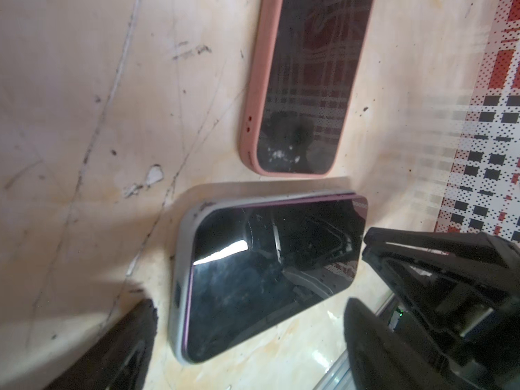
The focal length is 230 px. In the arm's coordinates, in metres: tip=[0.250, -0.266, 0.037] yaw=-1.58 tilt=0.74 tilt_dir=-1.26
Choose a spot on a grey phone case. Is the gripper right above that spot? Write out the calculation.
Grey phone case: pixel (183, 248)
Where the gripper would land: (223, 292)
Error right in the picture ≈ -0.015 m
Error up in the picture ≈ 0.024 m
Picture right, in the arm's axes = (cos(yaw), sin(yaw)) = (cos(-1.58), sin(-1.58)) = (-0.009, -1.000)
Picture up, in the arm's axes = (-sin(yaw), cos(yaw)) = (1.000, -0.009)
Move = error right * picture right + error up * picture up = -0.015 * (-0.009, -1.000) + 0.024 * (1.000, -0.009) = (0.024, 0.015) m
Goal = tip + move = (0.250, -0.266) + (0.024, 0.015) = (0.274, -0.251) m
Length of the move = sqrt(0.024^2 + 0.015^2) = 0.028 m
Lined up (within 0.02 m)? 0.028 >= 0.02, so no
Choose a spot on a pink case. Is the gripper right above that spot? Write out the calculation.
Pink case: pixel (304, 76)
Where the gripper would land: (223, 292)
Error right in the picture ≈ 0.048 m
Error up in the picture ≈ 0.090 m
Picture right, in the arm's axes = (cos(yaw), sin(yaw)) = (cos(-1.58), sin(-1.58)) = (-0.009, -1.000)
Picture up, in the arm's axes = (-sin(yaw), cos(yaw)) = (1.000, -0.009)
Move = error right * picture right + error up * picture up = 0.048 * (-0.009, -1.000) + 0.090 * (1.000, -0.009) = (0.090, -0.049) m
Goal = tip + move = (0.250, -0.266) + (0.090, -0.049) = (0.340, -0.315) m
Length of the move = sqrt(0.090^2 + (-0.049)^2) = 0.102 m
Lined up (within 0.02 m)? 0.102 >= 0.02, so no
